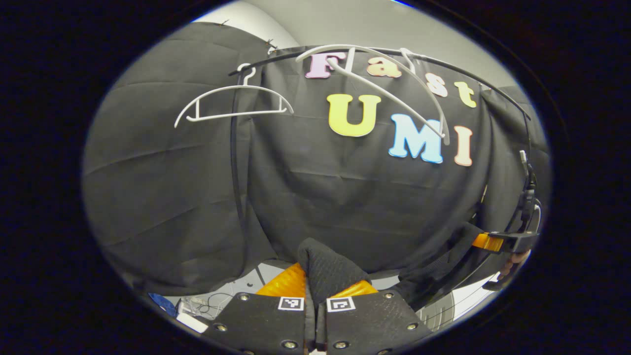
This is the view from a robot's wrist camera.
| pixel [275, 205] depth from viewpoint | 91 cm |
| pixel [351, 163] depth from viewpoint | 75 cm |
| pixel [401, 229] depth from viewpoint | 75 cm |
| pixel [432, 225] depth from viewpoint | 65 cm |
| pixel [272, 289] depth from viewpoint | 7 cm |
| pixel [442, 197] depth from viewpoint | 61 cm |
